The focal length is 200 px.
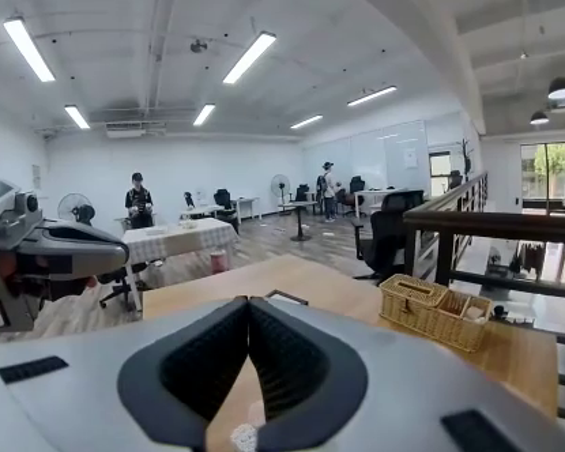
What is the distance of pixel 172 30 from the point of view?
6.769 feet

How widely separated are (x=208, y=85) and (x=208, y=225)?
149.59 inches

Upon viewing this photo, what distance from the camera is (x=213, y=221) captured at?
268.5cm

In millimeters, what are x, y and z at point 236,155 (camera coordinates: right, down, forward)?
(-1496, -2308, 6380)

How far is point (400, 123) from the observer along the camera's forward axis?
15.614 feet

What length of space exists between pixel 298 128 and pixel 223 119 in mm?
2808

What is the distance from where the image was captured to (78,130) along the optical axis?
3494 mm

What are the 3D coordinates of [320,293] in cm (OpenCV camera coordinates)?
(15.4, 26.9, 81.8)

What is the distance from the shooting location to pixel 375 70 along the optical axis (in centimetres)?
426.6

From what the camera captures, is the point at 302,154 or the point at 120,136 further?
the point at 302,154

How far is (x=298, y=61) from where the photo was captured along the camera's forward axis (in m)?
3.579

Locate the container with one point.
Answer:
[245, 444]

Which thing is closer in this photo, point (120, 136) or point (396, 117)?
point (120, 136)

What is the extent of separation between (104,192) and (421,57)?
8571 mm

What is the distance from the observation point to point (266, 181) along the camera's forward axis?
7.212 meters

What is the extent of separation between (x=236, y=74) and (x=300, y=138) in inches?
193.91

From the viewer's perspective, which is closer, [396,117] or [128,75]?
[128,75]

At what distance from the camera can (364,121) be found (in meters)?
5.550
